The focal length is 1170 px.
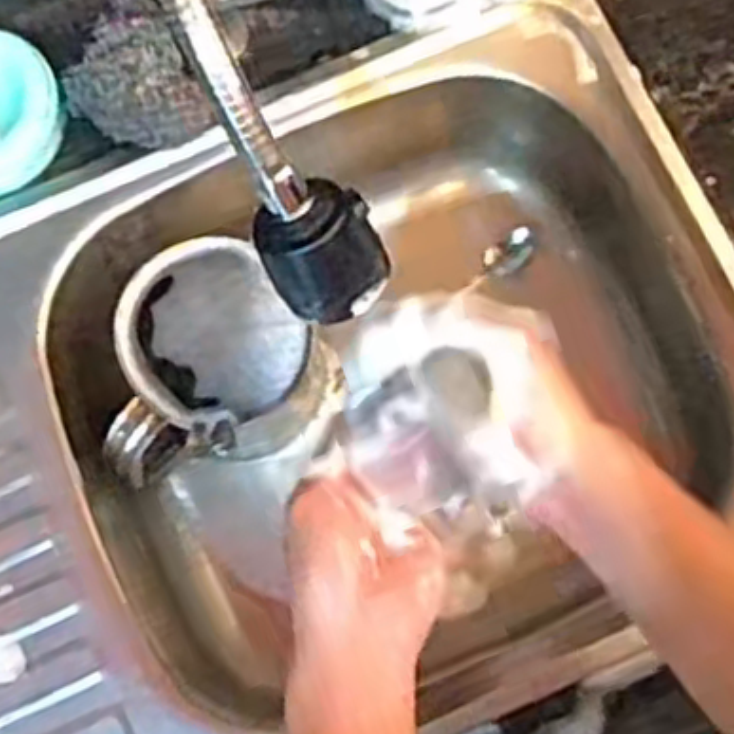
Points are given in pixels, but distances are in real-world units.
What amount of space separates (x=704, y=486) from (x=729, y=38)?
28.3cm

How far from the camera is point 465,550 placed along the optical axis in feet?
2.56

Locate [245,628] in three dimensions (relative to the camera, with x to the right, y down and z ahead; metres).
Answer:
(-0.077, 0.167, 0.757)

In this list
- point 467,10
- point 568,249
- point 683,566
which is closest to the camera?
point 683,566

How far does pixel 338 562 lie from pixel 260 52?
1.223 feet

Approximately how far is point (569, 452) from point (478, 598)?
0.27 metres

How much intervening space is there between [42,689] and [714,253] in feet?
1.49

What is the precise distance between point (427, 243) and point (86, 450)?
0.27 metres

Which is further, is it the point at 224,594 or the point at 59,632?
the point at 224,594

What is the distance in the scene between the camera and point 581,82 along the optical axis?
2.357 ft

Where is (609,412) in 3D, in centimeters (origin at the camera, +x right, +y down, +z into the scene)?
(16.8, 3.2, 80.5)

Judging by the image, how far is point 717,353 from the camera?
691 millimetres

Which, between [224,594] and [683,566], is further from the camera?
[224,594]

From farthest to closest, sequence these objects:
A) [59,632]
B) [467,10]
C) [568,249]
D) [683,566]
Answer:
[568,249], [467,10], [59,632], [683,566]

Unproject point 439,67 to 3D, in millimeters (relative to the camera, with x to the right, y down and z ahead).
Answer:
(46, -190, 740)

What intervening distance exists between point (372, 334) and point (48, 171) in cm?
29.3

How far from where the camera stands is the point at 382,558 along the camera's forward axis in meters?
0.55

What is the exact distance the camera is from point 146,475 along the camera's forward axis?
722mm

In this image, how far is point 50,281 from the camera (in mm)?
717

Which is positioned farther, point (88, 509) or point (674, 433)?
point (674, 433)

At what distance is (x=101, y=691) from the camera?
0.66 m

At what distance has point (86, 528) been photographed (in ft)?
2.22

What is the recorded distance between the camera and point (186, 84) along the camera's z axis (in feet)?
2.34
